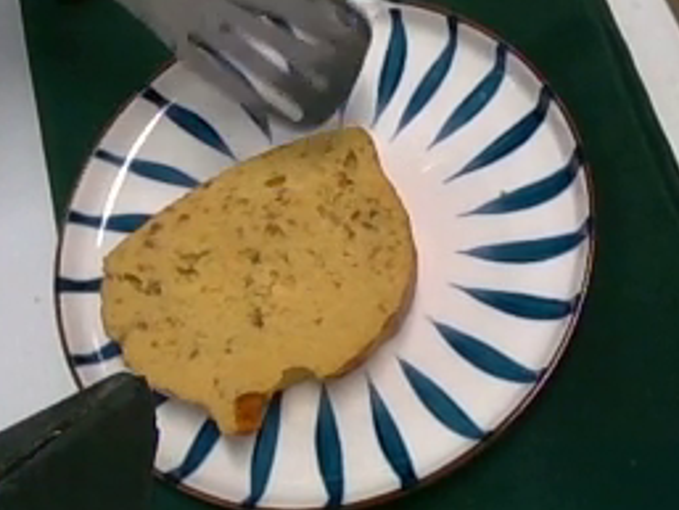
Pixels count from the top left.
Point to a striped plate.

(513,207)

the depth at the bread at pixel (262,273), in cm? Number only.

36.5

